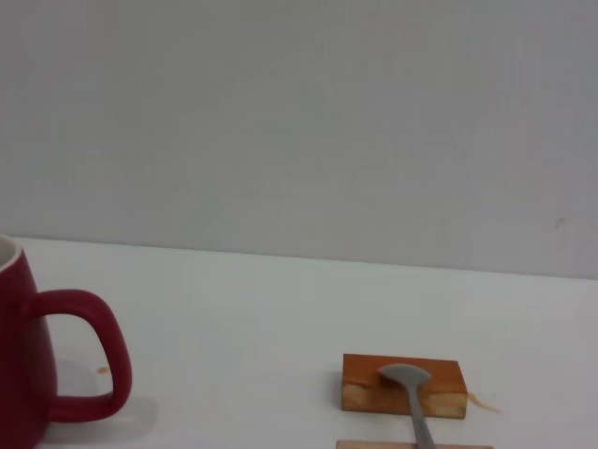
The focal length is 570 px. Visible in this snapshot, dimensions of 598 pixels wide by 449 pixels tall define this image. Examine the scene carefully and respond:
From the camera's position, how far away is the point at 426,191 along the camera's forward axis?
43.7 centimetres

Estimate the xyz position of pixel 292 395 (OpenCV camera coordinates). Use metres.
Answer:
(-0.003, 0.088, 0.295)

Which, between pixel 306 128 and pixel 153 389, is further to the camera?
pixel 306 128

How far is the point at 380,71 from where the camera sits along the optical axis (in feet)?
1.34

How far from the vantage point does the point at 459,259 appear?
45.6 centimetres

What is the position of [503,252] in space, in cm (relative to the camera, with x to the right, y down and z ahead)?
(16.0, 2.2, 44.8)

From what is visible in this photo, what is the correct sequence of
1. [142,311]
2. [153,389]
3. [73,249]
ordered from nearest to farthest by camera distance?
1. [153,389]
2. [142,311]
3. [73,249]

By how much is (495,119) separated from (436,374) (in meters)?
0.21

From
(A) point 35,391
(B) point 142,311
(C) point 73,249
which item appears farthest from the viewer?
(C) point 73,249

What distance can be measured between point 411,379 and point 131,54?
1.013 ft

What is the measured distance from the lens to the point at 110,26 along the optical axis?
42.3cm

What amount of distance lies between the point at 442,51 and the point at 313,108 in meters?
0.10

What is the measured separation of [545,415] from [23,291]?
248 millimetres

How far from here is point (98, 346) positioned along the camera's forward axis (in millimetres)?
339

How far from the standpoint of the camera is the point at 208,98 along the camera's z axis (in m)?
0.43

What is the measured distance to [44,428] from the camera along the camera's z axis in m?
0.25

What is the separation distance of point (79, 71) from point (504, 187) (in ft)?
1.09

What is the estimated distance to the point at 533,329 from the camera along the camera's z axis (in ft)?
1.22

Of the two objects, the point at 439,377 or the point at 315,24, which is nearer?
the point at 439,377

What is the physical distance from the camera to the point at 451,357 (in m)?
0.34

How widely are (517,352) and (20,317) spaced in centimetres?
26.9

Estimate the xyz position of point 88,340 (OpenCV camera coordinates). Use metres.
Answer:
(-0.126, 0.069, 0.345)

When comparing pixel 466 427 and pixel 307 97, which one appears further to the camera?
pixel 307 97
